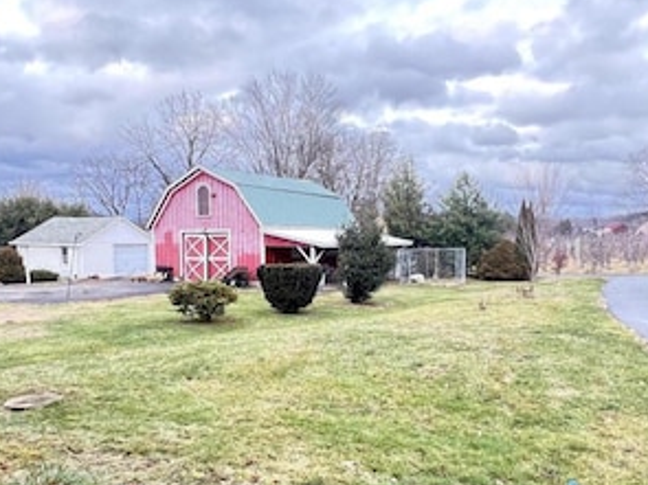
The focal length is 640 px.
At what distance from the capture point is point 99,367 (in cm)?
701

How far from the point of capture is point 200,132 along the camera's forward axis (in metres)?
39.8

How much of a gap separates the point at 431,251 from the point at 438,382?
832 inches

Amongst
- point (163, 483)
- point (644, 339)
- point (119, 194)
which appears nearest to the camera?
point (163, 483)

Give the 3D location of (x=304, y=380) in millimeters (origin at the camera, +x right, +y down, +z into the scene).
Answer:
(-190, 1374, 6208)

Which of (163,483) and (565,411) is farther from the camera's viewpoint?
(565,411)

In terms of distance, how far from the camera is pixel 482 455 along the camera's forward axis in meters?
4.18

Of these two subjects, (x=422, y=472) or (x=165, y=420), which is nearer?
(x=422, y=472)

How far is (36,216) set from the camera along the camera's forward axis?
3444 cm

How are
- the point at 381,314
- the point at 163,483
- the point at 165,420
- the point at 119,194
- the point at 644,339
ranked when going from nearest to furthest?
the point at 163,483 < the point at 165,420 < the point at 644,339 < the point at 381,314 < the point at 119,194

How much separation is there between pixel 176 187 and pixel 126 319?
1345cm

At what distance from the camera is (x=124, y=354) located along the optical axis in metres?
8.30

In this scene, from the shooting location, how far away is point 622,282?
24.9m

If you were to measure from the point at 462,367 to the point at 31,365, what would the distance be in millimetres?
5184

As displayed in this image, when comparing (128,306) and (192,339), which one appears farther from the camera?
(128,306)

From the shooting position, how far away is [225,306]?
13.9 m

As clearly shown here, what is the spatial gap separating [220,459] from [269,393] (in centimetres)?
185

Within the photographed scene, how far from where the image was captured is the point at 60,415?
488cm

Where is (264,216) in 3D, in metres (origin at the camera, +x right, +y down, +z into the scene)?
(-2.21, -0.91, 24.43)

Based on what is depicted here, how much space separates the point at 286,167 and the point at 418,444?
34118 mm

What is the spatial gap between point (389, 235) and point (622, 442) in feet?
84.0

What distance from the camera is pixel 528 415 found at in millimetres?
5203

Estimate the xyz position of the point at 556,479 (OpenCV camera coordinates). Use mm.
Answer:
(1433, 1463, 3787)
